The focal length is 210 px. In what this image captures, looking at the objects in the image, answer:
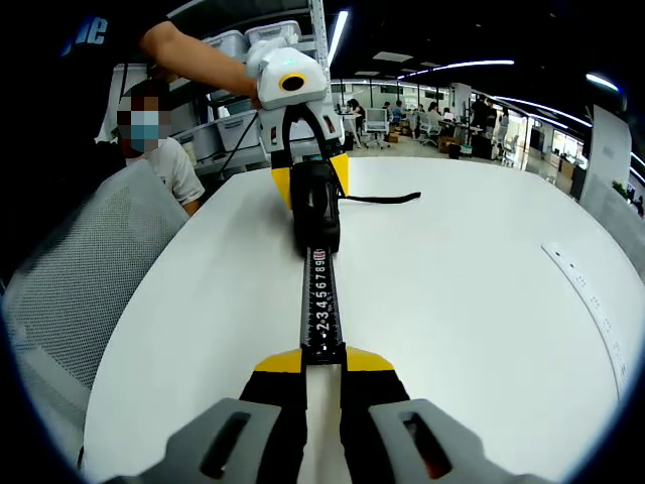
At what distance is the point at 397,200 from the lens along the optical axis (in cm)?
30.4

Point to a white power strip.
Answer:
(593, 303)

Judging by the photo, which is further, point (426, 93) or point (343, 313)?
point (426, 93)

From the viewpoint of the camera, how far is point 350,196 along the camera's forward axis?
0.313m

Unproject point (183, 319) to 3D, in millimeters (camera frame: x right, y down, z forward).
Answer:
(-135, 66, 163)

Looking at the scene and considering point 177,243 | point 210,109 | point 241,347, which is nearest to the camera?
point 241,347

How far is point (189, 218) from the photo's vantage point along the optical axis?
1.206ft

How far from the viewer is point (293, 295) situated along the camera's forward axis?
0.594 ft

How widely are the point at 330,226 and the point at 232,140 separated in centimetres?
126.5

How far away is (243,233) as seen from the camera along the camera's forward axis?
0.899 feet

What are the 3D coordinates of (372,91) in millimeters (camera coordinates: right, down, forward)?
(1317, -4486, 4731)

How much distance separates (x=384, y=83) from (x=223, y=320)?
22.129 feet

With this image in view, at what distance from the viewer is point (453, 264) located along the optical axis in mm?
191

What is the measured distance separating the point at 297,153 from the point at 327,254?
0.898 m

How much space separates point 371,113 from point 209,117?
2.896 metres

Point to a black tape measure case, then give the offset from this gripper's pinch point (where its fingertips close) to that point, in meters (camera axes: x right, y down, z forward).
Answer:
(314, 207), offset (-0.014, -0.100, 0.063)

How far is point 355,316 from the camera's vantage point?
0.159 m

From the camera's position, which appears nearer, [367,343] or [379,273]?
[367,343]

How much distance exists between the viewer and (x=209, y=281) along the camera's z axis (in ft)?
0.663
